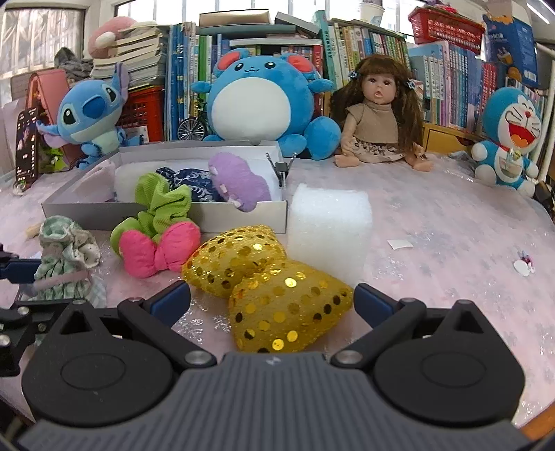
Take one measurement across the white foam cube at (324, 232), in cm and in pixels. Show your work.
Actual span ≈ 5.4 cm
Edges: (287, 226), (369, 241)
Span in pixels = √((369 - 287)² + (241 - 226)²) = 83 px
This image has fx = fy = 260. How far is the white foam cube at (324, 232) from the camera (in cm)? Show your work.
Distance = focal length · actual span / span in pixels = 260 · 5.4 / 83 = 16.9 cm
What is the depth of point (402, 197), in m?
0.332
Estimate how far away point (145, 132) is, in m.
0.527
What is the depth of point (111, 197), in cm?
27.8
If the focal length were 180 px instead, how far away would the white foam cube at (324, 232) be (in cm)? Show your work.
Distance = focal length · actual span / span in pixels = 180 · 5.4 / 83 = 11.7 cm
